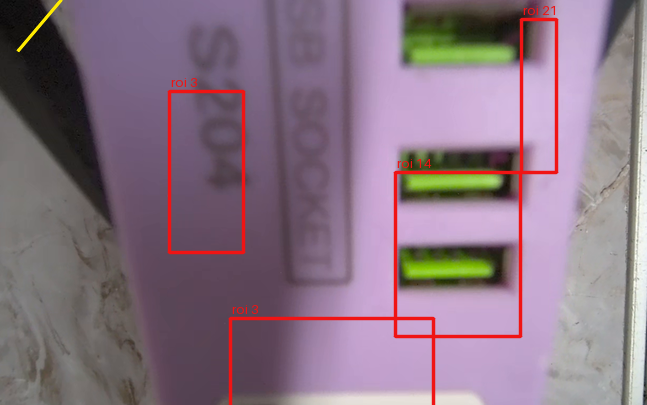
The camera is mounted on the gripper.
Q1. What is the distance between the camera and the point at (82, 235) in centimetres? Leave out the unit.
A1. 26.1

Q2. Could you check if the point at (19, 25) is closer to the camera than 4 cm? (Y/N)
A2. N

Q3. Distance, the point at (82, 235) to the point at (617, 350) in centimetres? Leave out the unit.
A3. 36.3

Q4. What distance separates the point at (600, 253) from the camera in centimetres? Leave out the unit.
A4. 20.8

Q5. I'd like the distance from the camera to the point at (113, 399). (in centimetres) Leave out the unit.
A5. 25.3

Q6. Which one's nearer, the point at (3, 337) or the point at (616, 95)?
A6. point at (616, 95)

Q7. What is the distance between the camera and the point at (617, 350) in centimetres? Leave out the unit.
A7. 20.3

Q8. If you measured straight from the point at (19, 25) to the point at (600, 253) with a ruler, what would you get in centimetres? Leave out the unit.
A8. 27.0

